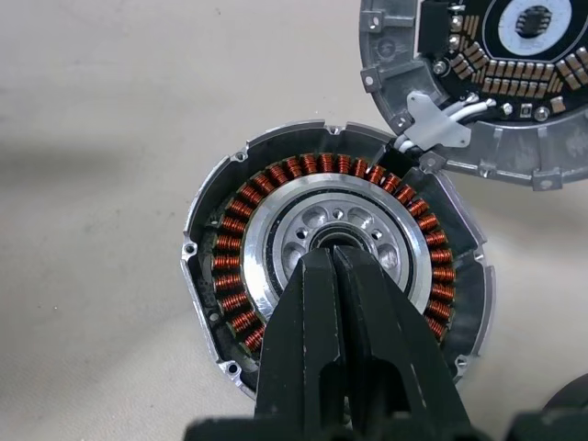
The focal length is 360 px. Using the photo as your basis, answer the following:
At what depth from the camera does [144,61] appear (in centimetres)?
16.4

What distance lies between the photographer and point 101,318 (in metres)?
0.116

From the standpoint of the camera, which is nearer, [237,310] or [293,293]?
[293,293]

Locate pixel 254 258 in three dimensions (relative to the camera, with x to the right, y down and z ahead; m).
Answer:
(-0.010, 0.011, 0.104)

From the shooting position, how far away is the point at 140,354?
0.113m

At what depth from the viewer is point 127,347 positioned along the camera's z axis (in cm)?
11.4

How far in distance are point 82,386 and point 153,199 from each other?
0.065 meters

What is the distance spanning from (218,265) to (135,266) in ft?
0.131

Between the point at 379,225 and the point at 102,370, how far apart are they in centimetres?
9.6

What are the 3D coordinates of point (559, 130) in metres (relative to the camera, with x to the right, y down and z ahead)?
(0.074, -0.025, 0.098)

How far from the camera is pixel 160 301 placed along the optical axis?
12.1cm

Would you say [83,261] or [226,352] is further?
[83,261]

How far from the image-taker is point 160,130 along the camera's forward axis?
0.149 m

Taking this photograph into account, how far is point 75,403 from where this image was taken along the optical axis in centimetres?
10.5

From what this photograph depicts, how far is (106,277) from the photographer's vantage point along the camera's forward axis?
4.80 inches

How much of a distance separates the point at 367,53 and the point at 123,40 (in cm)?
12.2

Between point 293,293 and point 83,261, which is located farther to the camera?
point 83,261

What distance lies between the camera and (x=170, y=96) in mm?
157

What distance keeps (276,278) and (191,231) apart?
0.028 m

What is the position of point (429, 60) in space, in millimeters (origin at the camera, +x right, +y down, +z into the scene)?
(42, -49, 108)
